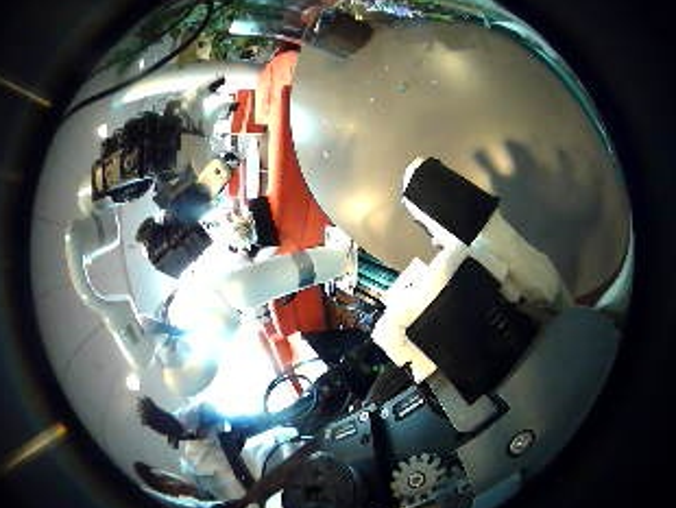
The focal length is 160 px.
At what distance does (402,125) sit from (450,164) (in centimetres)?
9.6

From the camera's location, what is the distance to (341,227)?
357 mm

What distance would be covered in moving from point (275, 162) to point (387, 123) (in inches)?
33.37

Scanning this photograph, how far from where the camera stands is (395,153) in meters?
0.220

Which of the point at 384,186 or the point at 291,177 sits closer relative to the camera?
the point at 384,186

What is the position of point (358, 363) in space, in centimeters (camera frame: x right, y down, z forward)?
(3.3, 16.6, 22.3)

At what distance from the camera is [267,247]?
99.3 centimetres

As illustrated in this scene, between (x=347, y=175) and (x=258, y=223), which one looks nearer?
(x=347, y=175)

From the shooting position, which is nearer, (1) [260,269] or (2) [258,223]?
(1) [260,269]

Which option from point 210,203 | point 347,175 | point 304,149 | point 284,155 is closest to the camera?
point 210,203

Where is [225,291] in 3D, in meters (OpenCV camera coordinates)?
(-0.204, 0.069, 0.259)

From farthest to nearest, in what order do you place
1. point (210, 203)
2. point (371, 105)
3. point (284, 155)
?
point (284, 155) > point (371, 105) > point (210, 203)

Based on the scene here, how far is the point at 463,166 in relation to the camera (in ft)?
0.509

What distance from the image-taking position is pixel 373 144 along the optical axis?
0.800 ft

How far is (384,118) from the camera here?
212 millimetres

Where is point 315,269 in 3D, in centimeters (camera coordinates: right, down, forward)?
(-5.3, 3.6, 38.2)

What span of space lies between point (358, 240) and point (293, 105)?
0.481 meters

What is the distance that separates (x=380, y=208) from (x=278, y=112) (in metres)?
0.973

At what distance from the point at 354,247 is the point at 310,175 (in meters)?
0.220

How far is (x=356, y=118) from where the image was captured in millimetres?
251

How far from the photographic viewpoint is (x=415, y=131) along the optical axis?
7.31 inches

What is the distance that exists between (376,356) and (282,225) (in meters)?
0.984

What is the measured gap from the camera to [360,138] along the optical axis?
0.849 ft
